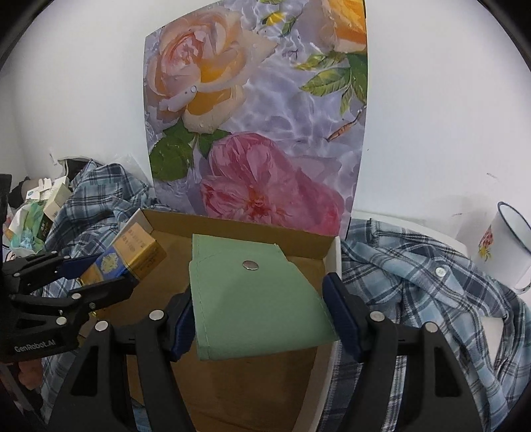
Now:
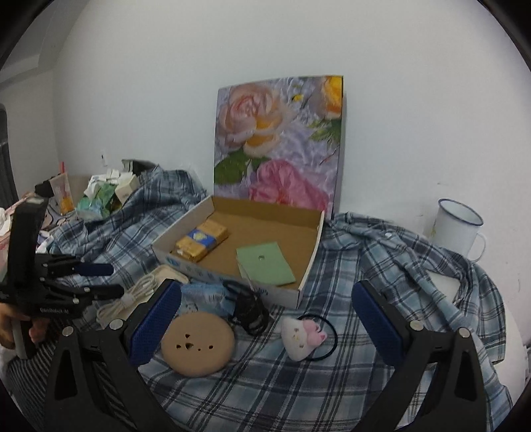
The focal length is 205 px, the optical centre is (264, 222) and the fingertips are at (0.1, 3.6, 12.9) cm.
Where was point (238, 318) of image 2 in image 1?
out of view
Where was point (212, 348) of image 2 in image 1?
out of view
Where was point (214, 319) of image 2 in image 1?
out of view
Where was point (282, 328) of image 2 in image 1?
out of view
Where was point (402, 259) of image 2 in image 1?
[461, 326]
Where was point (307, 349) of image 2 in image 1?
out of view
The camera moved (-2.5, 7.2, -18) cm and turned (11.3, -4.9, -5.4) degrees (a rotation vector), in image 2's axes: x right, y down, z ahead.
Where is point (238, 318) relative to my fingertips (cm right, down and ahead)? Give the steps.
In image 1: out of view, so can't triangulate
Depth ~ 20.4 cm
Right of the camera ~ -2.9 cm
Down from the camera ~ 10.4 cm
Offset = (right, down, depth) - fingertips = (-2.9, 10.4, 20.4) - (0.1, 3.6, 12.9) = (-3.0, 6.8, 7.5) cm
Would the fingertips close on that exact spot? no
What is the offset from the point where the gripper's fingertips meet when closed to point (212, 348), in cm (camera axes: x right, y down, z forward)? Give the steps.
In image 1: out of view, so can't triangulate
Depth ~ 16.9 cm
Right of the camera ~ -5.1 cm
Down from the camera ~ 12.4 cm
Offset = (right, down, depth) - fingertips = (-5.1, 12.4, 16.9) - (0.1, 3.6, 12.9) = (-5.2, 8.8, 4.0) cm
Would the fingertips close on that exact spot? no
